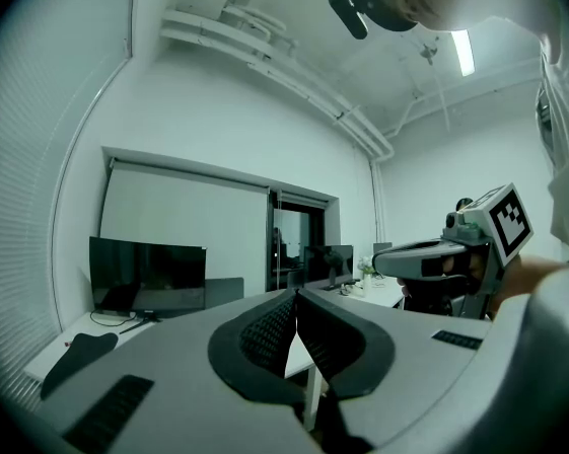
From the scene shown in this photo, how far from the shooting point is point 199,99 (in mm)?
1007

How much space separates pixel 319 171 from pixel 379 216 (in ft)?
5.079

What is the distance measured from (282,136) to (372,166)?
2068mm

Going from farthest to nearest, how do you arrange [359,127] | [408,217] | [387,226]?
[387,226]
[408,217]
[359,127]

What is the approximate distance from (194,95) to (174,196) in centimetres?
91.8

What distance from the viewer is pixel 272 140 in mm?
1390

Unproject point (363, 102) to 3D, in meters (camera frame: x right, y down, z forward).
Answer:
(1.404, -2.234, 2.039)

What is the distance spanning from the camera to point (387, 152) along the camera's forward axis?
235.0 cm

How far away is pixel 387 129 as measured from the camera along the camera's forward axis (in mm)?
2306

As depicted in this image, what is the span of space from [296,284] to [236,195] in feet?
3.083

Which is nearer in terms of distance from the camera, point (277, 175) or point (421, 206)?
point (277, 175)

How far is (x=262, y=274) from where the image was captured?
1397mm

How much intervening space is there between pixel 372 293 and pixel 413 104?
3.356m

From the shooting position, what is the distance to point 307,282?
1216 millimetres

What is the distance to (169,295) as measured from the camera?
28.55 inches

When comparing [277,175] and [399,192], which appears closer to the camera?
[277,175]

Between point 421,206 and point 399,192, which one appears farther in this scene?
point 399,192

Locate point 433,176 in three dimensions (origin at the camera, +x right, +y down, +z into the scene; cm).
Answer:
(248.4, -80.4, 181.3)

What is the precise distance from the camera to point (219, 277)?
1.191 metres

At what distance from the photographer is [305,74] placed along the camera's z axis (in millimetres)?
1141

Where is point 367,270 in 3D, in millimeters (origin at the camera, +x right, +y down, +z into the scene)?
(719, 387, 1211)

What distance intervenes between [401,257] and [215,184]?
135.8 centimetres

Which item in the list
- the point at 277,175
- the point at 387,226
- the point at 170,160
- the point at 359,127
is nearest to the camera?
the point at 170,160
